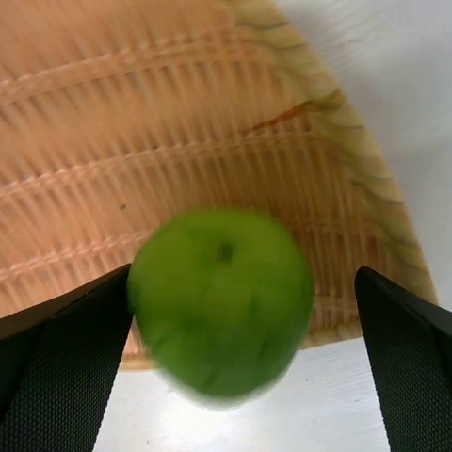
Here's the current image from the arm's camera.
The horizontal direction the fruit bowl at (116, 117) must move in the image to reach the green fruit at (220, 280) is right.
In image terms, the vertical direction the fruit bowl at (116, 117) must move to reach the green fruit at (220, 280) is down.
